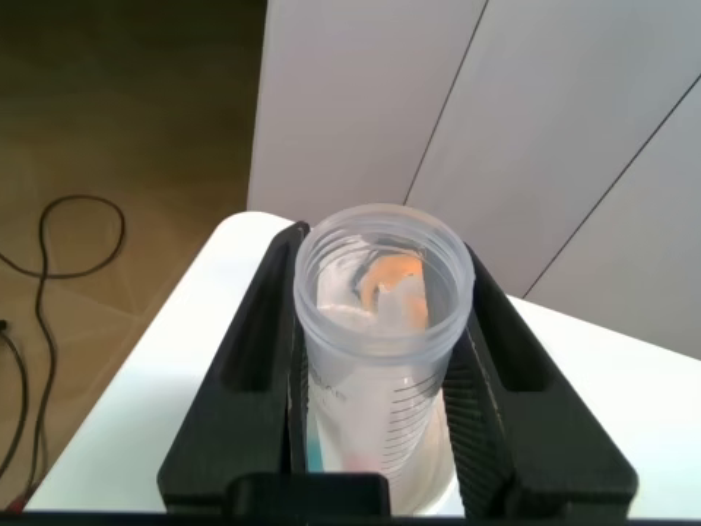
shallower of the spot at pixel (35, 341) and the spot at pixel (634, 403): spot at pixel (634, 403)
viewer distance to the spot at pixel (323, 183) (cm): 103.7
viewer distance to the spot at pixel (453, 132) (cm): 101.8
